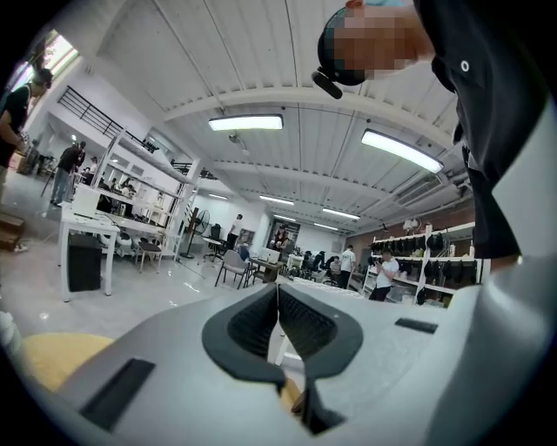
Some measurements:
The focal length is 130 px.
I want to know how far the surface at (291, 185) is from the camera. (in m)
3.837m

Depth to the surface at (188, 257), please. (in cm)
311.4cm

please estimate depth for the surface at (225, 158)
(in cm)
333.5cm

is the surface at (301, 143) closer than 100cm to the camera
no

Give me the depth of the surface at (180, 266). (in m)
2.442m

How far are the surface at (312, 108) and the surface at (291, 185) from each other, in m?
2.463m

